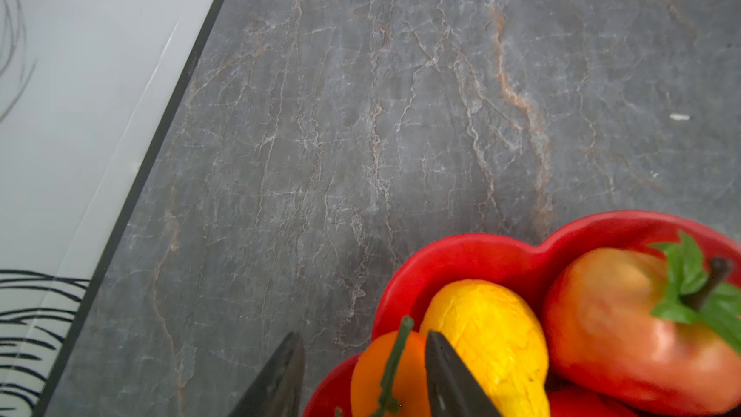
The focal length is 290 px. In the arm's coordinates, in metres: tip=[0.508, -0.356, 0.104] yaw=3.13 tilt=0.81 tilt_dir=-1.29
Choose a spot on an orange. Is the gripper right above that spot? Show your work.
Orange: at (409, 390)
Going straight down, the gripper lands at: (380, 333)
Gap right in the image ~ 0.013 m
Gap up in the image ~ -0.015 m
Image right, in the arm's axes = (cos(yaw), sin(yaw)) = (cos(3.13), sin(3.13)) = (-1.000, 0.012)
Image up, in the arm's axes = (-sin(yaw), cos(yaw)) = (-0.012, -1.000)
Move = gap right * image right + gap up * image up = 0.013 * (-1.000, 0.012) + (-0.015) * (-0.012, -1.000) = (-0.013, 0.015) m
Goal = tip + move = (0.508, -0.356) + (-0.013, 0.015) = (0.495, -0.341) m
Distance to move = sqrt((-0.013)**2 + 0.015**2) = 0.01985 m
Lined up (within 0.02 m)? 0.01985 < 0.02, so yes
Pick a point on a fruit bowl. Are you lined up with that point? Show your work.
Fruit bowl: at (497, 259)
Going straight down, the gripper lands at: (380, 333)
Gap right in the image ~ 0.052 m
Gap up in the image ~ 0.028 m
Image right, in the arm's axes = (cos(yaw), sin(yaw)) = (cos(3.13), sin(3.13)) = (-1.000, 0.012)
Image up, in the arm's axes = (-sin(yaw), cos(yaw)) = (-0.012, -1.000)
Move = gap right * image right + gap up * image up = 0.052 * (-1.000, 0.012) + 0.028 * (-0.012, -1.000) = (-0.052, -0.027) m
Goal = tip + move = (0.508, -0.356) + (-0.052, -0.027) = (0.456, -0.383) m
Distance to move = sqrt((-0.052)**2 + (-0.027)**2) = 0.059 m
Lined up (within 0.02 m)? 0.059 >= 0.02, so no
